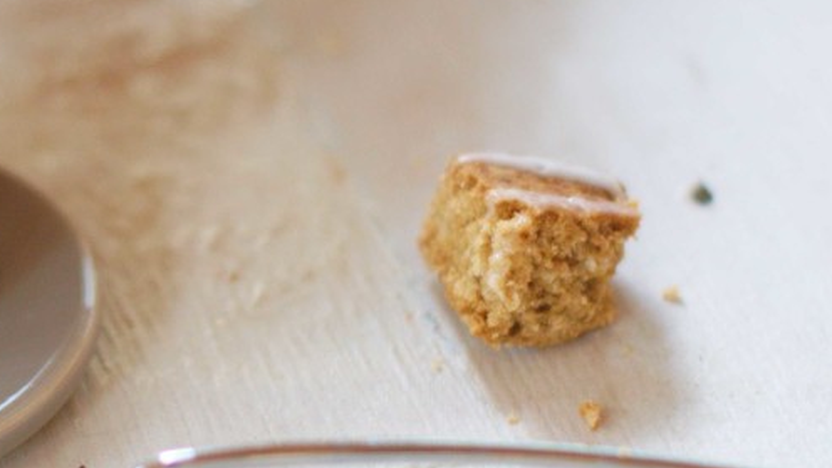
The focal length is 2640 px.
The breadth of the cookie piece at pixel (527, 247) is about 1.3 inches.
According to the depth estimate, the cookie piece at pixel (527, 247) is 17.3 inches from the camera.
